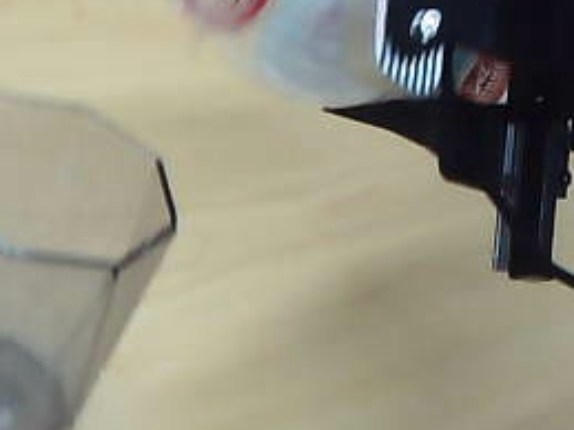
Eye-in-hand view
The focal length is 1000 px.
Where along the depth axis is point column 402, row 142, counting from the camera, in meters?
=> 0.625 m.
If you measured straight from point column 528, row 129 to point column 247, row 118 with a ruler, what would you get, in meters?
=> 0.247 m.
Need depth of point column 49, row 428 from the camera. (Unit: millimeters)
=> 321 mm.
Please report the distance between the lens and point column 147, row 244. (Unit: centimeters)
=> 28.9 cm.
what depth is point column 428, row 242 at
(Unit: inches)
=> 21.6 in.
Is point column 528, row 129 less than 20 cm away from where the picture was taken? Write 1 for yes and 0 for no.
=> 0
